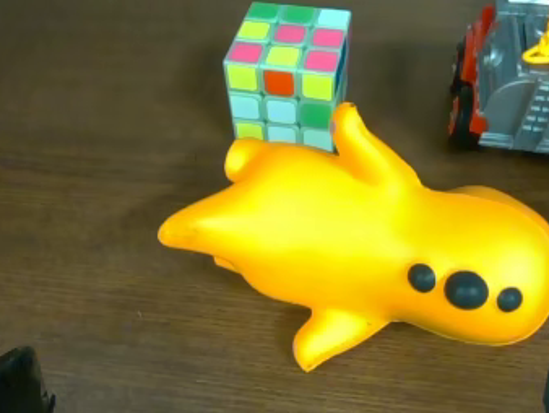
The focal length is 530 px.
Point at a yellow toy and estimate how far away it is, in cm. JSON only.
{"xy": [374, 249], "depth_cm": 18.7}
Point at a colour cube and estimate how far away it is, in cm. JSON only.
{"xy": [288, 52], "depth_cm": 25.9}
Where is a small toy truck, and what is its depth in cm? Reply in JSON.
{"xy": [522, 72], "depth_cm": 22.8}
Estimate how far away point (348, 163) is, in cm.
19.4
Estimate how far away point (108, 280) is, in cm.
24.3
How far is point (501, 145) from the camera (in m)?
0.26
